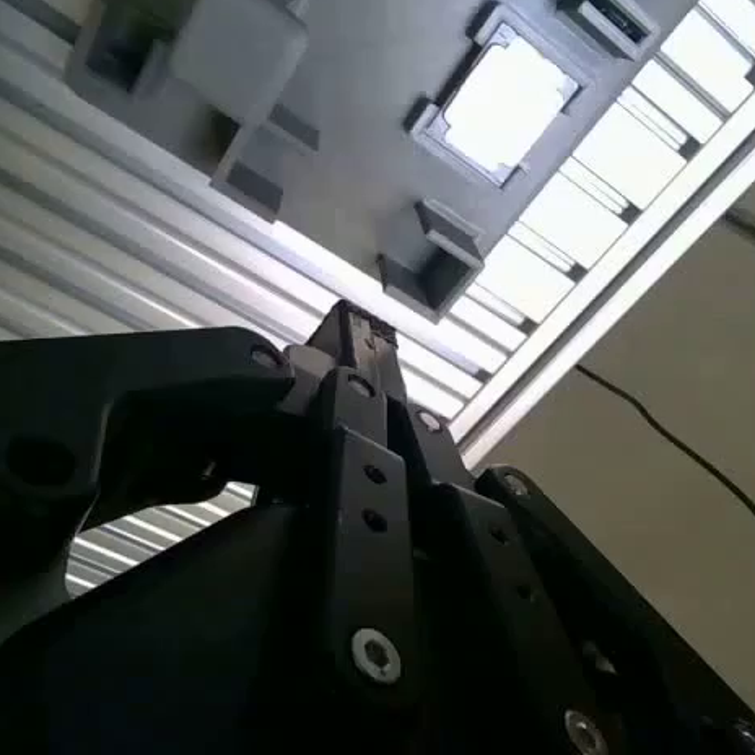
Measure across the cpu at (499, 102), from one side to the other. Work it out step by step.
Actual size ≈ 4.3 cm
Opposite edges: (467, 77), (541, 135)
Apparent size = √((541 − 467)² + (135 − 77)²) = 94 px
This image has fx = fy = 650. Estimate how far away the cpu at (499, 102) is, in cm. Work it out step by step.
Depth = focal length × actual size / apparent size = 650 × 4.3 / 94 = 29.7 cm
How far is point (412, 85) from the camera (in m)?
0.293
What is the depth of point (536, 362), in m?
0.387
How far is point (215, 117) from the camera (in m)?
0.301
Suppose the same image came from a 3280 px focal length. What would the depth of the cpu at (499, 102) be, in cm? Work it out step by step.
Depth = focal length × actual size / apparent size = 3280 × 4.3 / 94 = 150.0 cm
